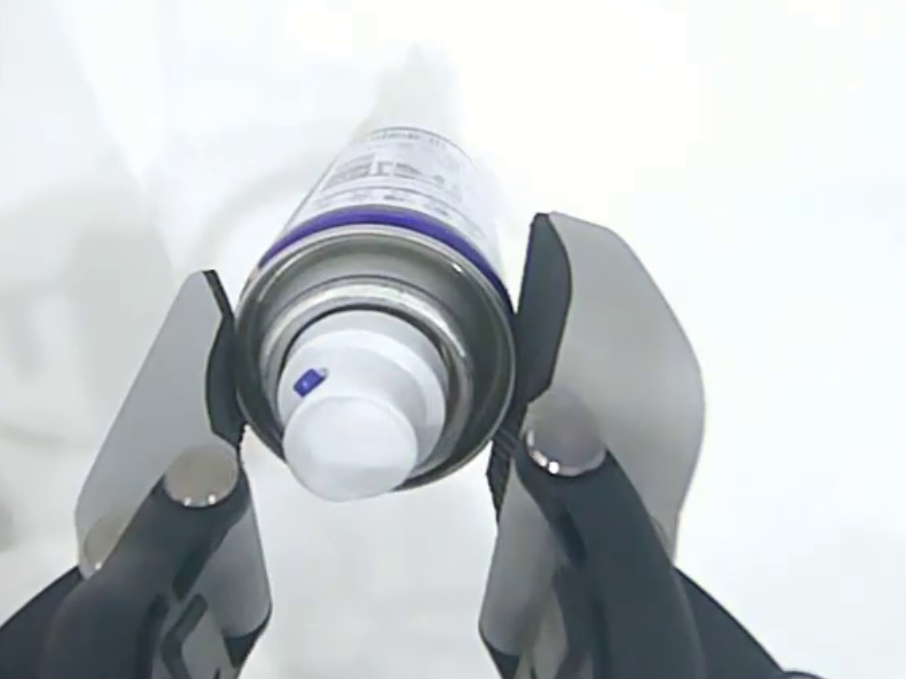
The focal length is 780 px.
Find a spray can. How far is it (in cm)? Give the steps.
Position in the image: (375, 317)
Opposite edges: (236, 337), (506, 289)
Size in the image = √((506 − 236)² + (337 − 289)²) = 274 px
True size ≈ 3.6 cm
Depth = focal length × true size ÷ size in the image = 780 × 3.6 ÷ 274 = 10.2 cm
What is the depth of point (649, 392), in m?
0.094
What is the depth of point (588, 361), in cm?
9.5
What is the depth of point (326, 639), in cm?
27.8
